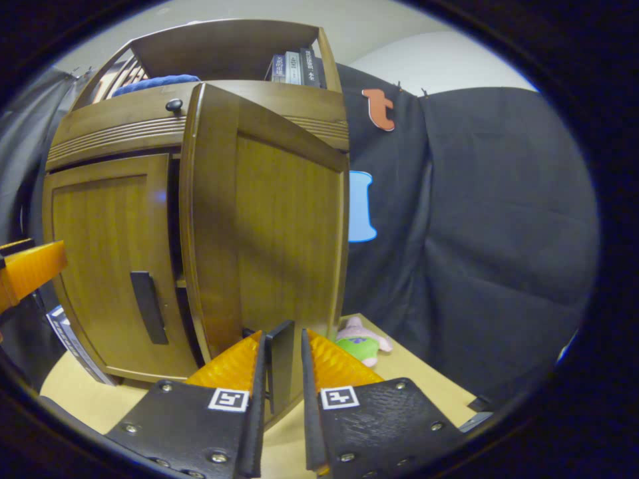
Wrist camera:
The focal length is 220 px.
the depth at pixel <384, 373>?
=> 0.499 meters or so.
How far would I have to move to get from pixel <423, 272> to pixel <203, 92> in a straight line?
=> I get 1.210 meters.
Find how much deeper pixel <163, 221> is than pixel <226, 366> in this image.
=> That's about 0.149 meters.
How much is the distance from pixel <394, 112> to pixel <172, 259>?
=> Around 1.194 meters.
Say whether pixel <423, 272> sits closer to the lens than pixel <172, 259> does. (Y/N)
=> N
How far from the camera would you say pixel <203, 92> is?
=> Looks like 0.095 meters.
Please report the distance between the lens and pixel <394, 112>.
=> The depth is 0.890 meters.
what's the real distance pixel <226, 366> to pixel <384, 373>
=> roughly 0.614 meters
